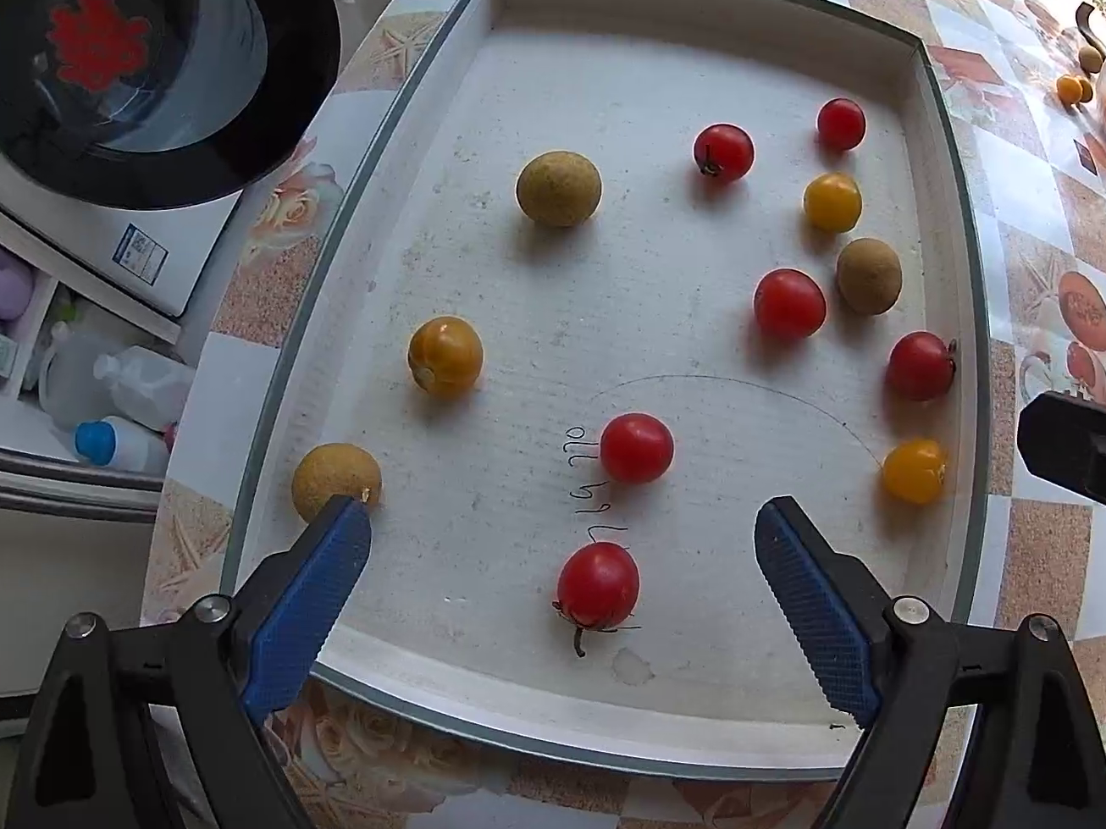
In the picture, would the tray at (605, 58) be moved right or left to get to the yellow tomato at (916, 467)? -> right
Is the tray at (605, 58) at a smaller or larger distance from the camera than the red cherry tomato at (633, 444)? Say closer or farther. -> farther
In this wrist-camera image, is the yellow tomato at (916, 467) farther from the camera than the tray at (605, 58) or closer to it? -> closer
Robot gripper fingers open to 4.1 centimetres: is the red cherry tomato at (633, 444) too wide to fit between them? Answer yes or no. -> no
